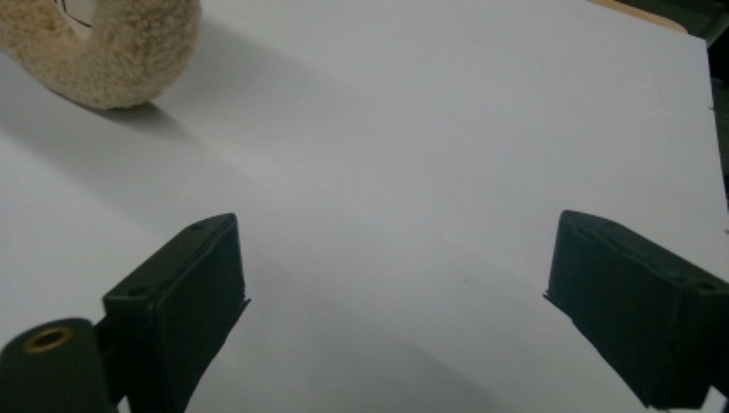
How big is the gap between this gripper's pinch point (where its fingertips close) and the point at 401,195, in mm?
60

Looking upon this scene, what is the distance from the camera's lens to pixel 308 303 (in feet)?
0.434

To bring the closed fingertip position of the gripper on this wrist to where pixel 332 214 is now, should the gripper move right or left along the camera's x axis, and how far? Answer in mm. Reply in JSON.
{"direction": "left", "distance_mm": 22}

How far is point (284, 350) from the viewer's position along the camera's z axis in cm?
12.1

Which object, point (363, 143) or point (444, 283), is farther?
point (363, 143)

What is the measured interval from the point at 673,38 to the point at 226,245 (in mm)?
427

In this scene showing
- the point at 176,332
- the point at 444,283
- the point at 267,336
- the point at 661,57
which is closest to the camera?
the point at 176,332

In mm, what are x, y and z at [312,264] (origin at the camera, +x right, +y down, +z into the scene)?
(-20, 22, 142)

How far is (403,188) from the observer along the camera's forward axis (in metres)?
0.173

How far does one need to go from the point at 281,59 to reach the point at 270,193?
103mm

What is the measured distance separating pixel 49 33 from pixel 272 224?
13.2 centimetres

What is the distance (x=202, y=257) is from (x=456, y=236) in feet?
0.370

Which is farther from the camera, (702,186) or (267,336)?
(702,186)

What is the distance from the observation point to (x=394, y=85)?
223mm

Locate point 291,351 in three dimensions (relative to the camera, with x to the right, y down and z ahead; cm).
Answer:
(-2.4, 4.7, 12.1)

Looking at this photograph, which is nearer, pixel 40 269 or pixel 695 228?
pixel 40 269

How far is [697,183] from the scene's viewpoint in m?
0.209

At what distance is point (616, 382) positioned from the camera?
0.132 meters

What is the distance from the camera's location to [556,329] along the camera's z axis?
0.141 m

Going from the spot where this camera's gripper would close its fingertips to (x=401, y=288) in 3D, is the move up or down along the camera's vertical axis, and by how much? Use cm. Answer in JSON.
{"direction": "down", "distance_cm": 2.4}

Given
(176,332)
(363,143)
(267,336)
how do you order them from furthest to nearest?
(363,143)
(267,336)
(176,332)

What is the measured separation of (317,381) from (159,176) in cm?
10.5

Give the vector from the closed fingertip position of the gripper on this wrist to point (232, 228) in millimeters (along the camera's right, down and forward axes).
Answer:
(-39, -1, -25)

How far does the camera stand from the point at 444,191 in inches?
6.91

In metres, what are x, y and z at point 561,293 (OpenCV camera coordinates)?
(0.048, 0.021, 0.090)

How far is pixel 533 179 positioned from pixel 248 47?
179 millimetres

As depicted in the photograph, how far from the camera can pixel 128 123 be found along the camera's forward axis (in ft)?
0.560
